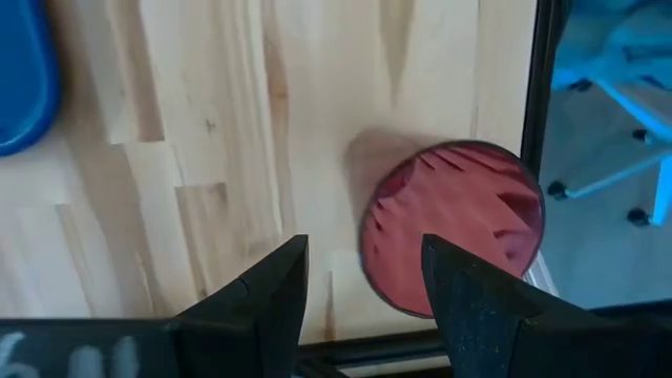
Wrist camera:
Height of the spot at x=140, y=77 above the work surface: 0.0 cm.
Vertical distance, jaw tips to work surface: 19.8 cm.
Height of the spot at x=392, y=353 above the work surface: 1.8 cm.
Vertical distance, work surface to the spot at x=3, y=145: 2.2 cm.
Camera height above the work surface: 29.7 cm.
